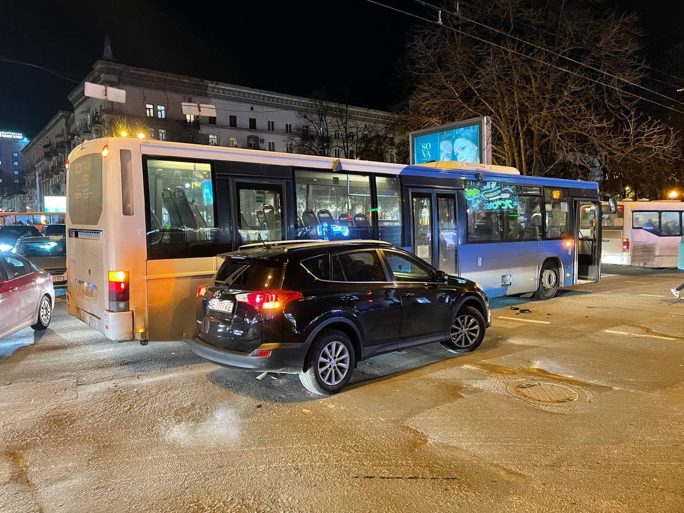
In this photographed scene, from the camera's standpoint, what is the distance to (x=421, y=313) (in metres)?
6.36

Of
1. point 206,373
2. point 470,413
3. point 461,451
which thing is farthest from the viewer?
point 206,373

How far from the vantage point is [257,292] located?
507cm

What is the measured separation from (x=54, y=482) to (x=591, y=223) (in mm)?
13653

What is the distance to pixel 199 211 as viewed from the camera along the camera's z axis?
695 centimetres

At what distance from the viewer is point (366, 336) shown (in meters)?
5.76

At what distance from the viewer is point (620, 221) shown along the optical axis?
19.8 metres

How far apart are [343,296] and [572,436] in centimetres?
266

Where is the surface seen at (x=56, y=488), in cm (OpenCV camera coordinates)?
(-211, 172, 352)

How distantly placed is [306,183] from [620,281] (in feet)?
43.1

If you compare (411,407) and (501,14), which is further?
(501,14)

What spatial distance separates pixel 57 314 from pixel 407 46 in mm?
18872

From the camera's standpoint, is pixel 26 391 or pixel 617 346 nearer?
pixel 26 391

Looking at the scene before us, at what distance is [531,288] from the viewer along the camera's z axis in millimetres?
11836

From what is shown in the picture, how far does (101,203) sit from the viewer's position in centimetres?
655

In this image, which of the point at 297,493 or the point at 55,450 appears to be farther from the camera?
the point at 55,450

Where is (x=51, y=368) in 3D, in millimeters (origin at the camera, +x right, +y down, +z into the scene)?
(-3980, 1539, 6488)

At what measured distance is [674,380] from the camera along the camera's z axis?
19.2 ft

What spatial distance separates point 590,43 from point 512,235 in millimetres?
13143

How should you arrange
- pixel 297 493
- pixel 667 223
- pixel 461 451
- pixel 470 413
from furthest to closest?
pixel 667 223, pixel 470 413, pixel 461 451, pixel 297 493

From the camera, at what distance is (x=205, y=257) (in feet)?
22.8

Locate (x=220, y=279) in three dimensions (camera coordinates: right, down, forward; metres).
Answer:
(-1.45, 0.28, 5.67)

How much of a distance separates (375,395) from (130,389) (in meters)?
2.96
